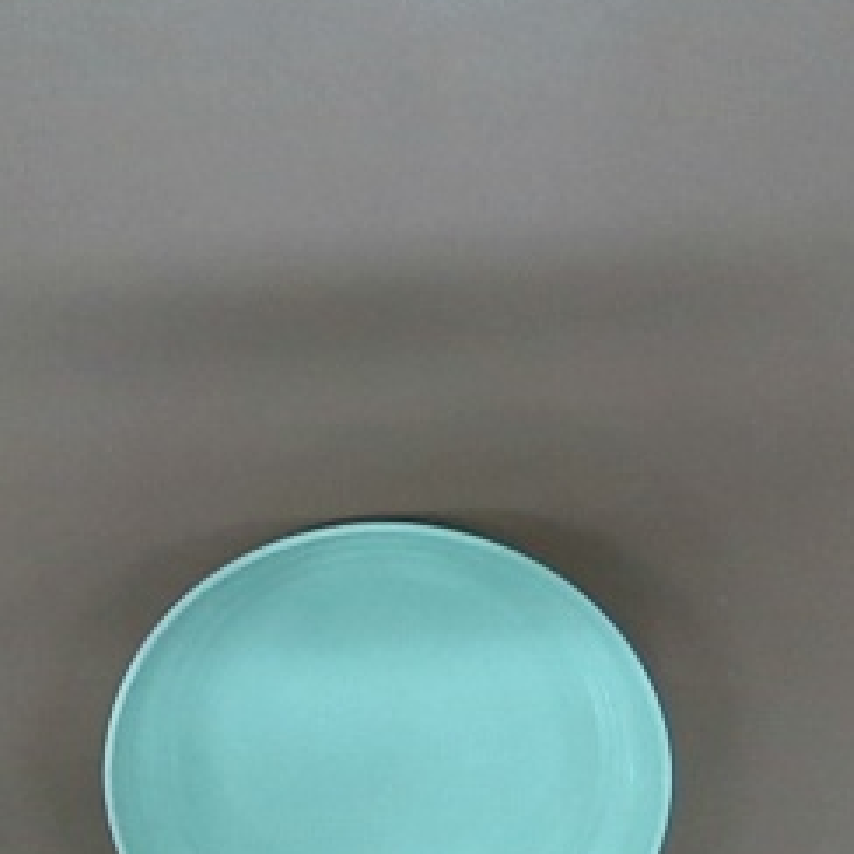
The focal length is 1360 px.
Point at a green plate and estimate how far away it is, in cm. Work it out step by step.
Position in the image: (386, 750)
Edge pixels: (106, 775), (670, 775)
Size in the image = 670 - 106 = 564 px
Actual size ~ 19.8 cm
Depth = focal length * actual size / size in the image = 1360 * 19.8 / 564 = 47.7 cm
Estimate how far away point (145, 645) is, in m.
0.454
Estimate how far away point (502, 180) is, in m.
0.441
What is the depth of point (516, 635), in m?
0.479
